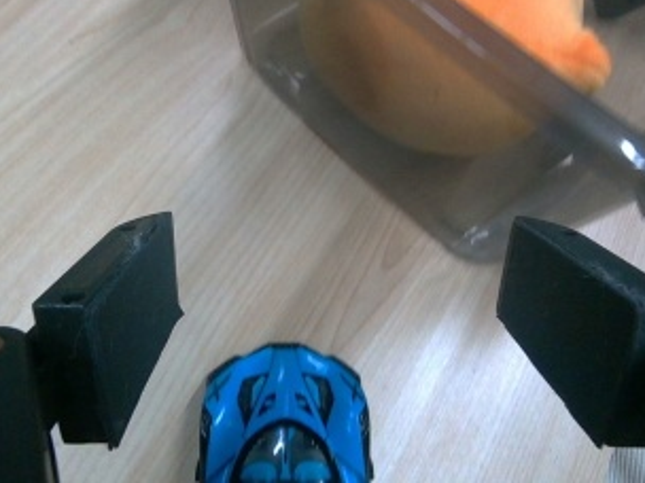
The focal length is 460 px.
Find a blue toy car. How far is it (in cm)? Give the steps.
Location: (285, 414)
Opposite edges: (202, 413), (368, 413)
Size in pixels = 368 - 202 = 166 px
Physical size: about 6.5 cm
Depth = focal length * physical size / size in pixels = 460 * 6.5 / 166 = 18.0 cm
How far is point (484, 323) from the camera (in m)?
0.220
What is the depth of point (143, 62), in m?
0.271
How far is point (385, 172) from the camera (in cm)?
24.9
